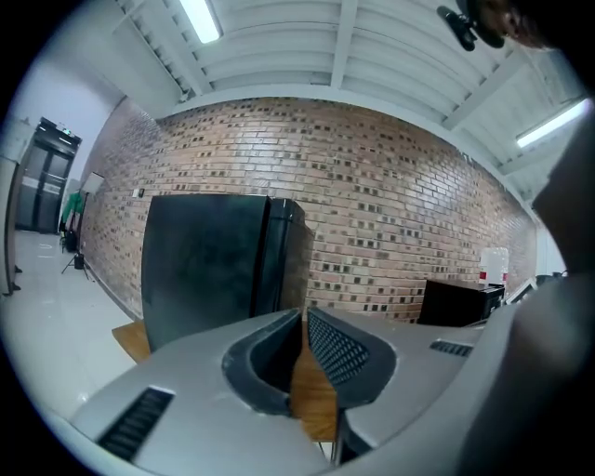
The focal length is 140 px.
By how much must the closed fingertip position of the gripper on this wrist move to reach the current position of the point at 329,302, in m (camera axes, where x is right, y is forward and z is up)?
(0.177, 0.728, -0.394)

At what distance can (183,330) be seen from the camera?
0.625 feet

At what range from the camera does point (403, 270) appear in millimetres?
844

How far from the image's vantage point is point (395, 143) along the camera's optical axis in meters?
0.933

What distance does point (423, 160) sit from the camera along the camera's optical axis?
918 millimetres

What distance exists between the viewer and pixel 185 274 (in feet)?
0.656

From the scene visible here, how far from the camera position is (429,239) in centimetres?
85.9

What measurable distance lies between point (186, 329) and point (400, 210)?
121.3cm

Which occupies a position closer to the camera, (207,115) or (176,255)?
(176,255)

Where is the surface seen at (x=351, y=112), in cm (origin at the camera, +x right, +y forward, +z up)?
(45.0, 96.7, 107.0)

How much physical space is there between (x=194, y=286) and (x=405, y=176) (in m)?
1.342

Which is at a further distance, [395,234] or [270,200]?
[395,234]

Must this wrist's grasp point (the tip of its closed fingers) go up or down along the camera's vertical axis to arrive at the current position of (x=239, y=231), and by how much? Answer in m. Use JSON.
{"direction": "up", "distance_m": 0.055}

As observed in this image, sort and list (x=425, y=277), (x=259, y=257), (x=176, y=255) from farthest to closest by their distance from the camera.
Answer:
(x=425, y=277), (x=176, y=255), (x=259, y=257)

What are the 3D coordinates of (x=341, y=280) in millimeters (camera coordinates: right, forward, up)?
(260, 851, -301)

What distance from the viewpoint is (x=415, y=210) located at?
34.71 inches

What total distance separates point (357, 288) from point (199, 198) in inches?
36.84

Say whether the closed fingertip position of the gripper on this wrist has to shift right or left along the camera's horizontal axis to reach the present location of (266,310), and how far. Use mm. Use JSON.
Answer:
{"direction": "left", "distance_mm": 55}

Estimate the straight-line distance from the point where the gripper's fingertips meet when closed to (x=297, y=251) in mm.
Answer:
133

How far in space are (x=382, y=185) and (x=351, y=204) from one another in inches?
11.63

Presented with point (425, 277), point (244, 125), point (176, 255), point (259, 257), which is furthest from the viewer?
point (244, 125)

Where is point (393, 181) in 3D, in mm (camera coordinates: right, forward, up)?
(694, 903, 385)

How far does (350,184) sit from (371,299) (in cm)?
79.7

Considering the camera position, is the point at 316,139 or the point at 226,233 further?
the point at 316,139

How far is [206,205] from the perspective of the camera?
0.206 m

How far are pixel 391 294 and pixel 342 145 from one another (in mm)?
1138

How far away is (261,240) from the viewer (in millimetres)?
185
